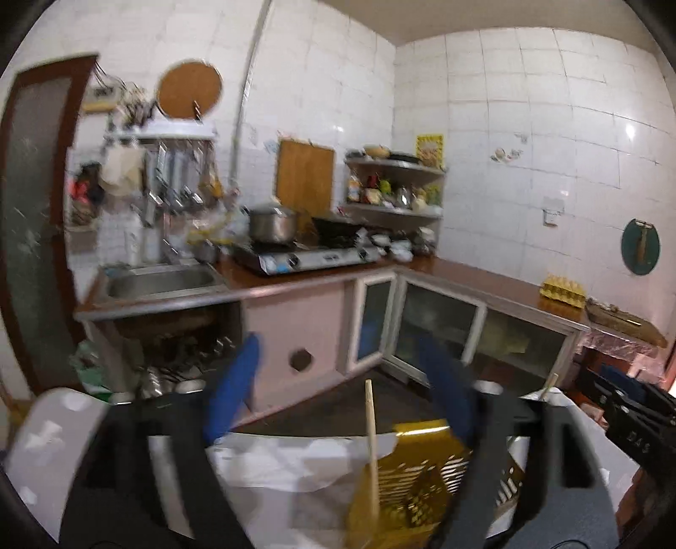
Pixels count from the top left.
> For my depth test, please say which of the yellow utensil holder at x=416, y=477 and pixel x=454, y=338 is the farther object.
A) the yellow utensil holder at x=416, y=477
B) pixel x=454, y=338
B
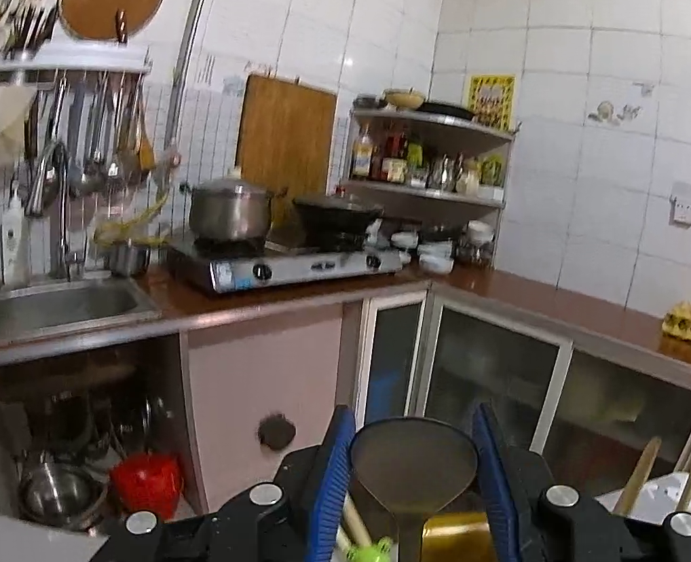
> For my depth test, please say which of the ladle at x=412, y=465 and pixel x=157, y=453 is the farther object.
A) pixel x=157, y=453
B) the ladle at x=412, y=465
A
